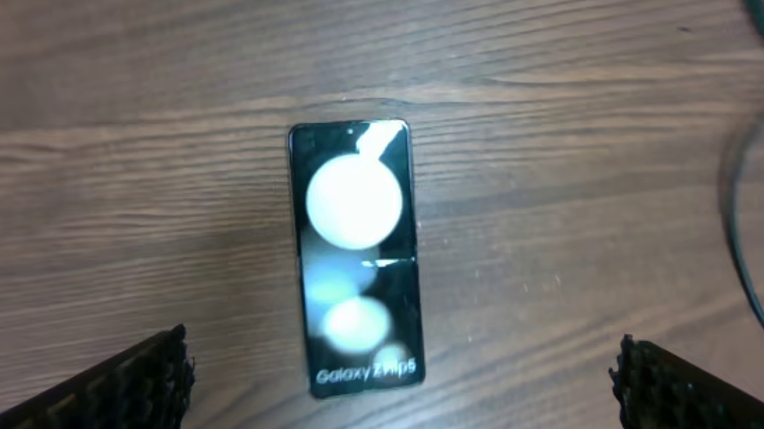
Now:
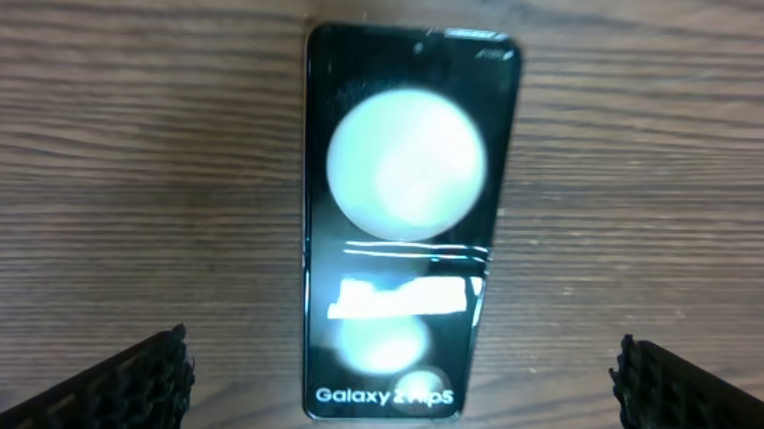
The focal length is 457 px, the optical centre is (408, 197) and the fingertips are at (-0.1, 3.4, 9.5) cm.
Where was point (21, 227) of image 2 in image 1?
[113, 278]
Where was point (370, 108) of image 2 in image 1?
[327, 168]
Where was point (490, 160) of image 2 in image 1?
[403, 191]
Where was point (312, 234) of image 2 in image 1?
[302, 253]
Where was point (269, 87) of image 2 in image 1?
[267, 166]
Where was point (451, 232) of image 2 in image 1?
[389, 241]
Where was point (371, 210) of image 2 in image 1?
[337, 232]
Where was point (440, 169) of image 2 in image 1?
[374, 200]
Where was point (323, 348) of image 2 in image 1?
[317, 337]
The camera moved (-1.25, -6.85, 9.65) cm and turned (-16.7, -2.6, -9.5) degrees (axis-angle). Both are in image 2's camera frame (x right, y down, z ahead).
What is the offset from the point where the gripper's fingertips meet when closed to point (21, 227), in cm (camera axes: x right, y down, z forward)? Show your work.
In image 1: (113, 278)
Lens distortion: small
With the camera's turn undone = (113, 278) rotated by (16.7, 2.6, 9.5) degrees = (142, 97)
Parallax in y = 97 - 227 = -130 px
Pixels from centre = 97 - 197 = -100 px
Depth = (focal length × move down - pixels from centre × move ahead) / parallax = (457 × (-6.85) - (-100) × 9.65) / (-130) = (-3130.45 - (-965)) / (-130) = -2165.45 / (-130) = 16.7 cm
Right of the camera ≈ -14.4 cm
Down from the camera ≈ 1.1 cm
Offset = (right, down, depth) - fingertips = (-14.4, 1.1, 16.7) - (-0.1, 3.4, 9.5) = (-14.3, -2.3, 7.2) cm
Is that point where the fingertips would close? no
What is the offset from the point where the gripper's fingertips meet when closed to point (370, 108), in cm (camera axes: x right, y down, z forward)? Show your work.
In image 1: (327, 168)
Lens distortion: small
With the camera's turn undone = (327, 168) rotated by (16.7, 2.6, 9.5) degrees = (361, 16)
Parallax in y = 16 - 108 = -92 px
Pixels from centre = 16 - 197 = -181 px
Depth = (focal length × move down - pixels from centre × move ahead) / parallax = (457 × (-6.85) - (-181) × 9.65) / (-92) = (-3130.45 - (-1746.65)) / (-92) = -1383.8 / (-92) = 15.0 cm
Right of the camera = (x - centre x) × depth / focal length = (370 - 408) × 15.0 / 457 = -1.2 cm
Down from the camera = (y - centre y) × depth / focal length = (108 - 197) × 15.0 / 457 = -2.9 cm
Offset = (right, down, depth) - fingertips = (-1.2, -2.9, 15.0) - (-0.1, 3.4, 9.5) = (-1.1, -6.3, 5.5) cm
Is that point where the fingertips would close? no
